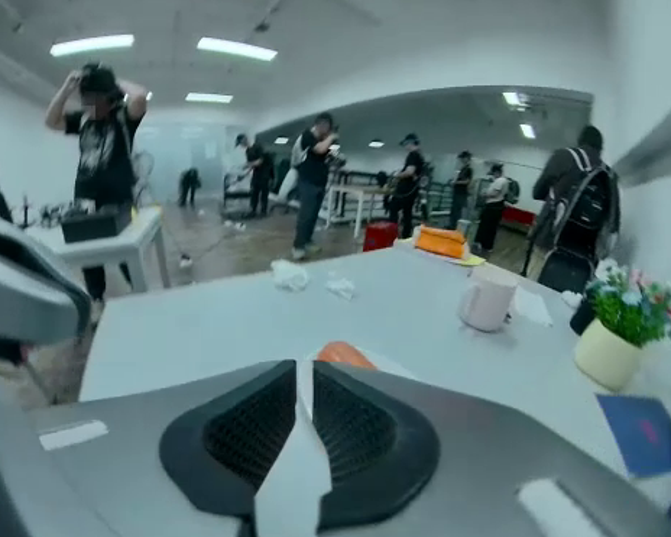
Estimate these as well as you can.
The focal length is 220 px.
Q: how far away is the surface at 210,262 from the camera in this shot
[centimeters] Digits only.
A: 203.9
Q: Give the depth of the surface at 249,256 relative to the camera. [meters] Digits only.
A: 2.263
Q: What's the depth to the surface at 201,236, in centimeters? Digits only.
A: 262.2
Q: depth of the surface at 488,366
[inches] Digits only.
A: 10.6
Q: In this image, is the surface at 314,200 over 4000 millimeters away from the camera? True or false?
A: false
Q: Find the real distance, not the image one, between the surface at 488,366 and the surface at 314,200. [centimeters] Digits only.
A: 222.0
